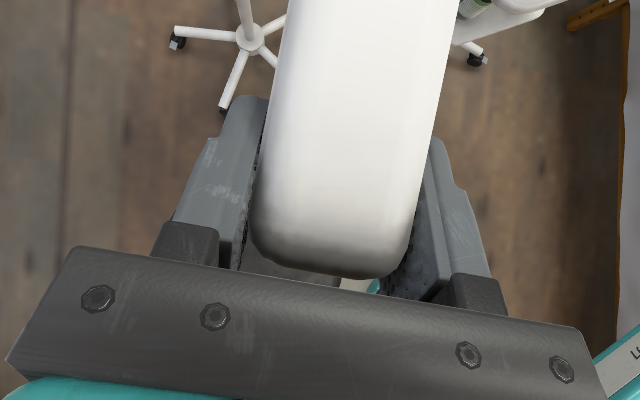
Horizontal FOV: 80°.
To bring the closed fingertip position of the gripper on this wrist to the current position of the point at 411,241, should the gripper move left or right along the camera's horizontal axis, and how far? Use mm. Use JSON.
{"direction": "right", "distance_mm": 22}

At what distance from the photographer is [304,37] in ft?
0.296

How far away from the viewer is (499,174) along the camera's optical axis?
1306 millimetres

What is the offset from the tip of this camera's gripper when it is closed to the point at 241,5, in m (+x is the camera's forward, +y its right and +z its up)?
(0.717, -0.176, 0.415)

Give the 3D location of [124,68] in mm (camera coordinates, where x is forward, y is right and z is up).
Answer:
(1147, -582, 392)

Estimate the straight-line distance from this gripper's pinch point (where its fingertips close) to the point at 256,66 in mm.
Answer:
1149

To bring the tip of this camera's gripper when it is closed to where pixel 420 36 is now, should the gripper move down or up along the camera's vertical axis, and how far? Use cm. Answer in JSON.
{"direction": "up", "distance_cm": 2.5}

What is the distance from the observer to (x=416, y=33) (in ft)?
0.299

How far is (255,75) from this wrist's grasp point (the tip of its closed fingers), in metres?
1.142

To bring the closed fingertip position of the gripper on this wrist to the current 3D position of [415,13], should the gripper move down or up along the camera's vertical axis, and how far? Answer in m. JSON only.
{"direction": "up", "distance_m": 0.031}

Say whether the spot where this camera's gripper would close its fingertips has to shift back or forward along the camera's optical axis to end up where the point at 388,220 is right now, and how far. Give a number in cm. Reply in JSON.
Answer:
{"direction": "back", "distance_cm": 3.7}

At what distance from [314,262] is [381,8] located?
62mm

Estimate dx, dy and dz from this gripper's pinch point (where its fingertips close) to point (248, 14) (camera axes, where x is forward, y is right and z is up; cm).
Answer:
(77.2, -17.1, 42.1)

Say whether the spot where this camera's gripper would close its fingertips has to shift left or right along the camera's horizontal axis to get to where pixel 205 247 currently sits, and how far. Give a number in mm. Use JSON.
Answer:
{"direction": "left", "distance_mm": 25}

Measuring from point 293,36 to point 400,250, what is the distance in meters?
0.059

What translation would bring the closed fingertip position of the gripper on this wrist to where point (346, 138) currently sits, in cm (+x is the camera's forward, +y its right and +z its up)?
(-4.0, 0.3, 0.1)

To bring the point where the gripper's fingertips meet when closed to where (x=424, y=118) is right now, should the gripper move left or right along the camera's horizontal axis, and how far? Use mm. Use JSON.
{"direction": "right", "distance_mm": 22}

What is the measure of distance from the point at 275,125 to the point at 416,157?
3.5 centimetres

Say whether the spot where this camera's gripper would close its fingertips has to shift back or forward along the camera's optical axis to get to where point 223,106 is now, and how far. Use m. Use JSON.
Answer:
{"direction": "forward", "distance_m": 0.980}

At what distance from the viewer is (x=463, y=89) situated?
1.270 meters
